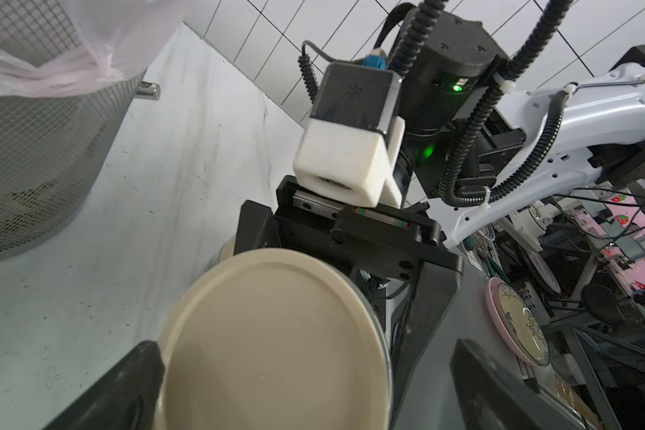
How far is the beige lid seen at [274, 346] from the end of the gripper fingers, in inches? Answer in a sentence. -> The Euclidean distance from the gripper fingertips to the beige lid seen at [274, 346] is 0.4 inches.
